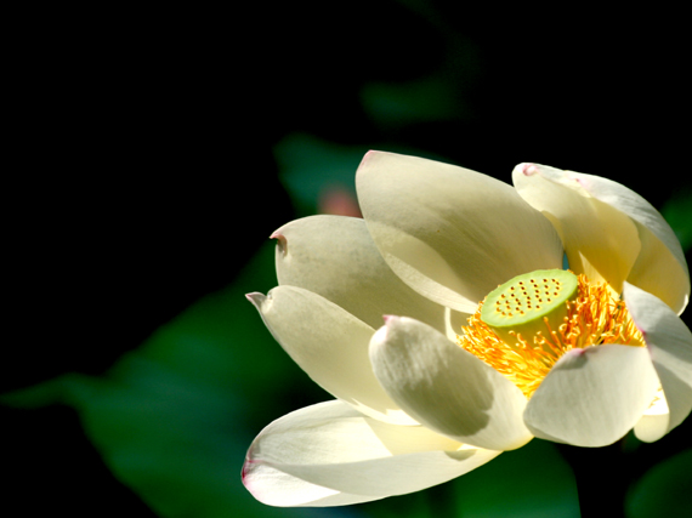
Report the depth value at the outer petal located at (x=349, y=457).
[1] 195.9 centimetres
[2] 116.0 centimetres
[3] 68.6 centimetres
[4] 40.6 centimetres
4
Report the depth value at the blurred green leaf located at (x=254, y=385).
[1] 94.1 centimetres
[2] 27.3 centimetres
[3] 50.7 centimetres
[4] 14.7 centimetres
3
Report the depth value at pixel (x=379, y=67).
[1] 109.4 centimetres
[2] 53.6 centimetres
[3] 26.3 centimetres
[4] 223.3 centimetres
2
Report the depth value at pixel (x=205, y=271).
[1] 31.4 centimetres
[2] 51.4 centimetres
2
